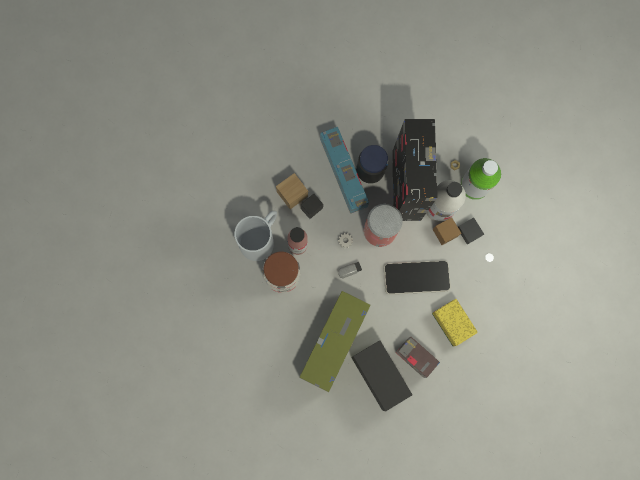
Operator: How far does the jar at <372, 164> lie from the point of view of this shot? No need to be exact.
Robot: 5 ft
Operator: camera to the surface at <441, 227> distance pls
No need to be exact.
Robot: 5 ft
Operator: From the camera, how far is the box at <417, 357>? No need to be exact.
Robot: 5 ft
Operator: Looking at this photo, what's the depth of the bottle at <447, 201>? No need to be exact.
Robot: 5 ft
